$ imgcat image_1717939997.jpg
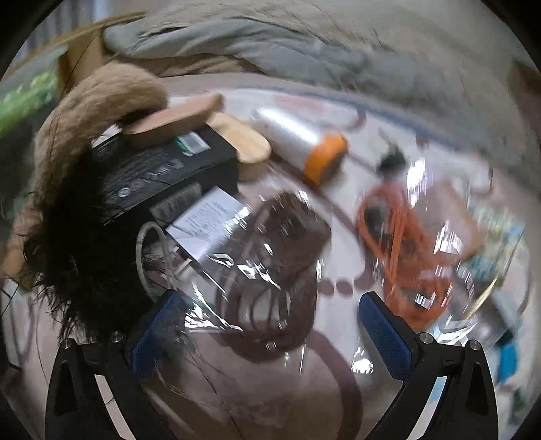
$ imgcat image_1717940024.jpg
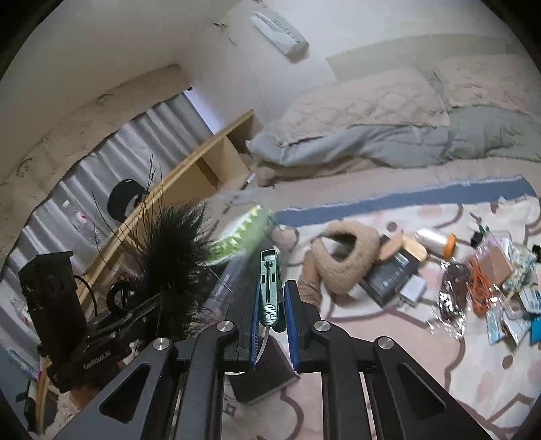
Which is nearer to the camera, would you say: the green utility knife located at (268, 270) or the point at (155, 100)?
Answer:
the green utility knife located at (268, 270)
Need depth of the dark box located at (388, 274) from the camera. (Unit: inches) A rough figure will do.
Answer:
13 in
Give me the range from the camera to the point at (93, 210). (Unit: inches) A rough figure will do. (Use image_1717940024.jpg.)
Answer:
28 in
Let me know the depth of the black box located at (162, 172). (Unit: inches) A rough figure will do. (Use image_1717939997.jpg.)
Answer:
4 in
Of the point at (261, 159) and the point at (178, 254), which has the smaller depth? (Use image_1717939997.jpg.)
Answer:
the point at (178, 254)
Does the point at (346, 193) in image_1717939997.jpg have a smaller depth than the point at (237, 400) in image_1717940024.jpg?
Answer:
yes
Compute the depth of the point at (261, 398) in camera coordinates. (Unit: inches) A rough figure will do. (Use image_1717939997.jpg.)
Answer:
3 in
